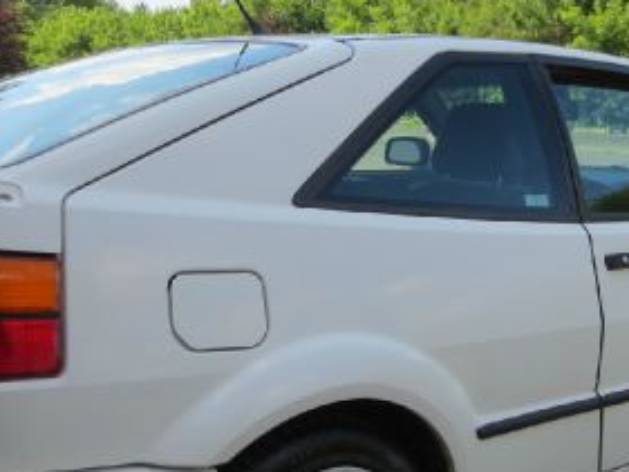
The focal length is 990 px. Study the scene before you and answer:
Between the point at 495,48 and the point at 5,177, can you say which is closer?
the point at 5,177

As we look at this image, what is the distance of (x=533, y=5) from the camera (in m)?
30.1

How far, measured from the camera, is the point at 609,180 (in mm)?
2882

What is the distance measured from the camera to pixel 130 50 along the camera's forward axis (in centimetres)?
317

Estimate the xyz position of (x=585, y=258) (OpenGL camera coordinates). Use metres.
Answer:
(0.73, -0.06, -2.63)

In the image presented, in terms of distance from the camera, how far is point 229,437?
1.96 meters

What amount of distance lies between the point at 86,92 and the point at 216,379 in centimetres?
101

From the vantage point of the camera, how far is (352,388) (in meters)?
2.12

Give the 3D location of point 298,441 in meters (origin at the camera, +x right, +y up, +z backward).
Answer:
(-0.03, -0.43, -2.09)

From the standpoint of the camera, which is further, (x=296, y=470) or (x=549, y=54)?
(x=549, y=54)

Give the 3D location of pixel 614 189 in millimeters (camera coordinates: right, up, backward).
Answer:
(886, 139, -2877)

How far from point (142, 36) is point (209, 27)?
28.2 feet

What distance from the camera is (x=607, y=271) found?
268cm

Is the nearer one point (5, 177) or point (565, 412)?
point (5, 177)

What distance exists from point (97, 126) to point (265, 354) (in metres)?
0.64

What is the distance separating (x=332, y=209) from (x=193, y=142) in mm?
341

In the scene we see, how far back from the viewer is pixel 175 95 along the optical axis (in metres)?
2.33

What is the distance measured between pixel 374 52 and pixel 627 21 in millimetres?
27107

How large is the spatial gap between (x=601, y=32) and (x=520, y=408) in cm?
2715

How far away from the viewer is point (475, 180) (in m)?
2.59

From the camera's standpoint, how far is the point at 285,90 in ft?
7.60
